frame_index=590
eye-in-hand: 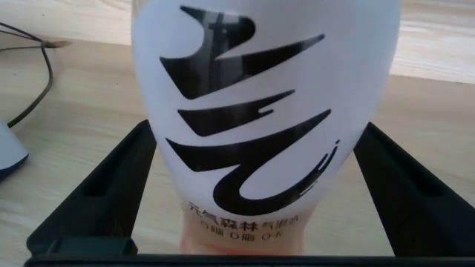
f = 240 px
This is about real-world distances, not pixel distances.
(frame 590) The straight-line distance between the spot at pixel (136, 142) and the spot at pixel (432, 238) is 104 mm.
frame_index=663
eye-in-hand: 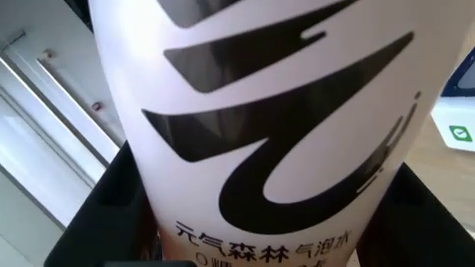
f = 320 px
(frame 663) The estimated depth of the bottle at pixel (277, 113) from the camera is 52 mm.
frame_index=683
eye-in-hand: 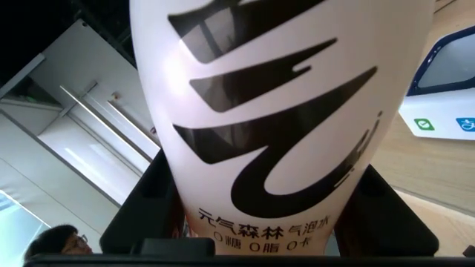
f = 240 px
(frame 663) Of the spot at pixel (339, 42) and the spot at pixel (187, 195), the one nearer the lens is the spot at pixel (339, 42).
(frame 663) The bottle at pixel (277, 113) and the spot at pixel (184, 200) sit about 29 mm from each other.
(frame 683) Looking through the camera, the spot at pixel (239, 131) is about 54 mm away.
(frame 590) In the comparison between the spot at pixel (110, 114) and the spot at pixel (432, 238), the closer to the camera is the spot at pixel (432, 238).
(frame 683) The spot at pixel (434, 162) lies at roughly 263 mm from the camera.
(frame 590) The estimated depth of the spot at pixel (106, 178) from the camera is 82 mm.
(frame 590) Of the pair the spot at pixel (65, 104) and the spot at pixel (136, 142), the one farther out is the spot at pixel (65, 104).
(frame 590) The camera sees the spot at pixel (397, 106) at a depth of 324 mm.
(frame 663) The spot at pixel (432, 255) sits 71 mm from the camera.
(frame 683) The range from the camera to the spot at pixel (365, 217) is 74 mm.
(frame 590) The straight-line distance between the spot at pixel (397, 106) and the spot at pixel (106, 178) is 357 mm.
